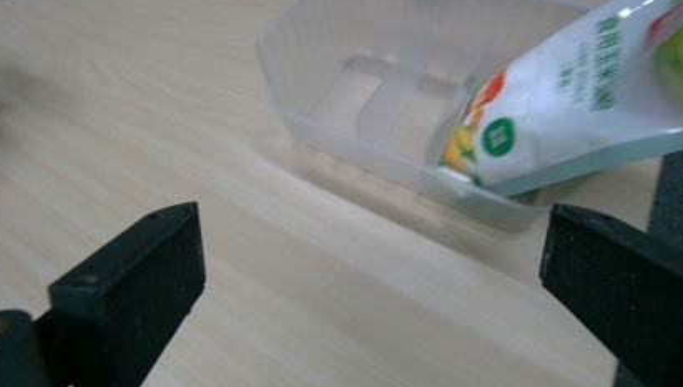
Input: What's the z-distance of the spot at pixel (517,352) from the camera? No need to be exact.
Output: ~23 centimetres.
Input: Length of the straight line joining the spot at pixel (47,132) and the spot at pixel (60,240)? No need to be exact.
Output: ~14 centimetres.
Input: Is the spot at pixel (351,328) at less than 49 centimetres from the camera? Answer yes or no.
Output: Yes.
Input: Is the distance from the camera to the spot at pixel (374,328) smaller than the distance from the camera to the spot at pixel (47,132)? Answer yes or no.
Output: Yes.
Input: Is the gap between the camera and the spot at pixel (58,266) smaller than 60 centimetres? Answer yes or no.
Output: Yes.
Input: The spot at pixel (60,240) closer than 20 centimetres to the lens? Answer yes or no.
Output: No.
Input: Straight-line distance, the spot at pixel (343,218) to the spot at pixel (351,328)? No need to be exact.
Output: ~8 centimetres.
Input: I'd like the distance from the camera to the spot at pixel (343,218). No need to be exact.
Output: ~29 centimetres.
